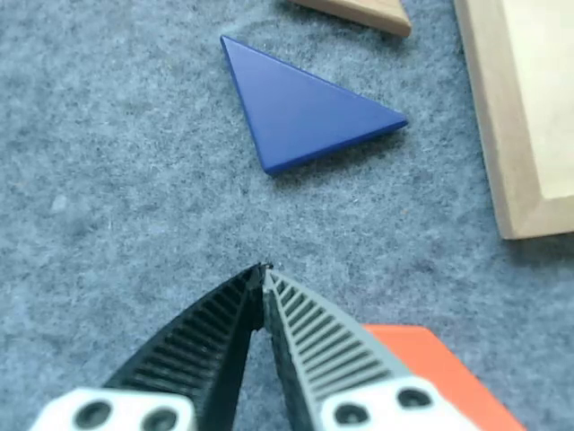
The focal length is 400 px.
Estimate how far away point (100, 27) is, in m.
0.145
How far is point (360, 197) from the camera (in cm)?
13.0
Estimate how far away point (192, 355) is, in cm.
8.8
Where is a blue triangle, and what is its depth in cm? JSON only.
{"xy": [303, 117], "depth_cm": 12.4}
